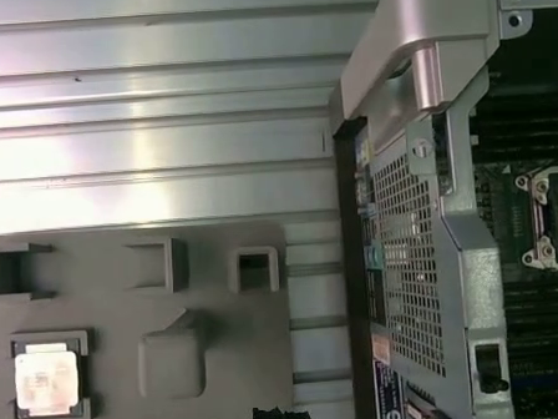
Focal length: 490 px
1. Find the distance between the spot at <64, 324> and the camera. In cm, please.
34.3
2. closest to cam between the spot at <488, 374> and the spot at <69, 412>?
spot at <488, 374>
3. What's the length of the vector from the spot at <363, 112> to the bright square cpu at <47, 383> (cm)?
27.8
